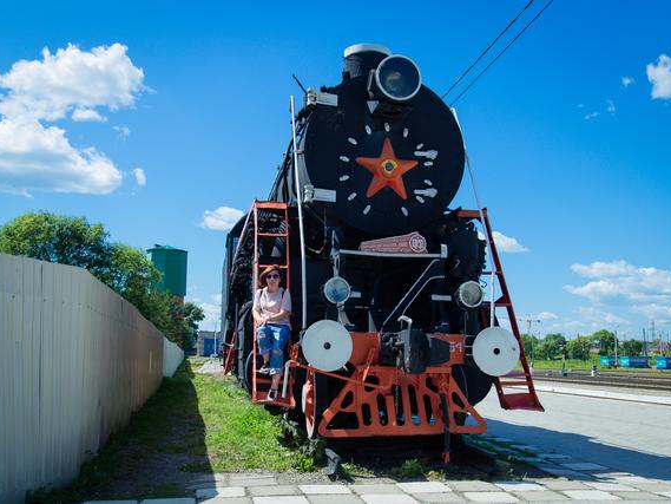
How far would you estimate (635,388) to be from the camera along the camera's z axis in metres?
20.7

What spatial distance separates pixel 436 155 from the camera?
781 centimetres

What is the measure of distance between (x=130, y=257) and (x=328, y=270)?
138 ft

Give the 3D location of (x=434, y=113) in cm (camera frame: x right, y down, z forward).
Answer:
(122, -170, 795)

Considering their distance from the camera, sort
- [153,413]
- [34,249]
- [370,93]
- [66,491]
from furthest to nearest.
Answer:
[34,249]
[153,413]
[370,93]
[66,491]

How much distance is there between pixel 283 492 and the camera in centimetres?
543

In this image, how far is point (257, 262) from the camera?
7548 mm

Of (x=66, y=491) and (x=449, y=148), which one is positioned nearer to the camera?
(x=66, y=491)

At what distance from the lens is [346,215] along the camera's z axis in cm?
723

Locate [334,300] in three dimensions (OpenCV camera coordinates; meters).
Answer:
(-0.01, 0.50, 6.73)

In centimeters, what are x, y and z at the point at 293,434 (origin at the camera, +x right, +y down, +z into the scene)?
(-49, 209, 738)

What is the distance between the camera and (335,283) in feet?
22.2

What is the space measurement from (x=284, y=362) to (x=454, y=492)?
231cm

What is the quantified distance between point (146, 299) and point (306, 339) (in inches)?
1728

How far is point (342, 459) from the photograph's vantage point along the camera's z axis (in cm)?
676

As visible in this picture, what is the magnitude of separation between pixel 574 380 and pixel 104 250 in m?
33.1

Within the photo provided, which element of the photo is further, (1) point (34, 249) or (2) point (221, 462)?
(1) point (34, 249)

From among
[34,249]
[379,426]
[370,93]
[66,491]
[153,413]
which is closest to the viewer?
[66,491]

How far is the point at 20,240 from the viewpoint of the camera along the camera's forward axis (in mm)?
42176

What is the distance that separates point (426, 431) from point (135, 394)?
6.31 meters

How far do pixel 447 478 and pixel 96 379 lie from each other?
371cm

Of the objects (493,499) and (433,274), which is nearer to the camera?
(493,499)

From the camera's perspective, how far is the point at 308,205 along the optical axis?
7.28m
